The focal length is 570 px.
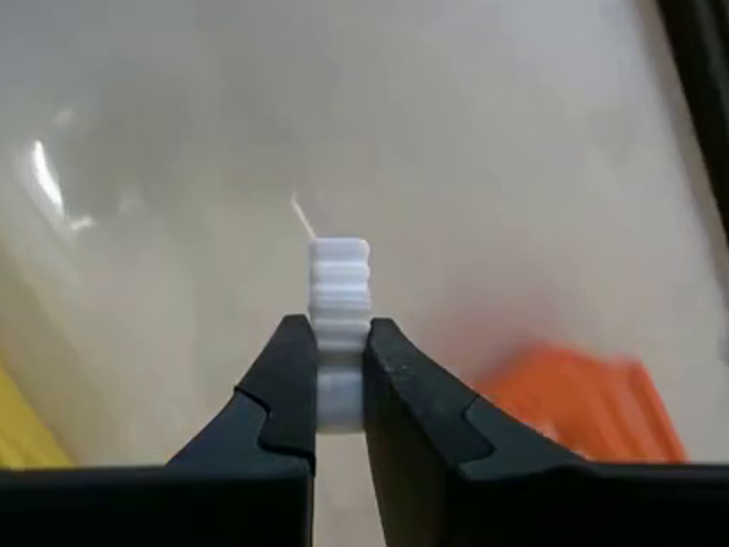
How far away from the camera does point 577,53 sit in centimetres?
26.7

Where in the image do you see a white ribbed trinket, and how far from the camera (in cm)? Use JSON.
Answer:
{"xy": [340, 302], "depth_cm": 11.4}

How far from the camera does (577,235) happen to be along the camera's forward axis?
0.296 metres

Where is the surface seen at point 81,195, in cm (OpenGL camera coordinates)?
(-11.1, 3.1, -21.2)

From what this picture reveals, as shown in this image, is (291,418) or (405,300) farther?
(405,300)

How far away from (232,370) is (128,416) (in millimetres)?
49

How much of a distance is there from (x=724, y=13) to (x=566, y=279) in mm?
139

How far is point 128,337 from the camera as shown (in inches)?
9.20

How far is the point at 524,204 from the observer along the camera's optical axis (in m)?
0.280

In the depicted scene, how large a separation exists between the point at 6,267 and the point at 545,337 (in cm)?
25.5

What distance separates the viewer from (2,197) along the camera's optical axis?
20.3cm

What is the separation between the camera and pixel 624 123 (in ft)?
0.940

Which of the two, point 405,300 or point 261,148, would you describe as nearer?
point 261,148

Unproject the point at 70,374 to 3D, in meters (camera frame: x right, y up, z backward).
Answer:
(-0.124, -0.043, -0.230)

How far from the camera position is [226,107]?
0.222m

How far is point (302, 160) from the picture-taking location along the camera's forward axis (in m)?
0.238

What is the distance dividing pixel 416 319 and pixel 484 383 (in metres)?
0.054

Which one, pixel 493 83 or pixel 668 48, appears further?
pixel 668 48
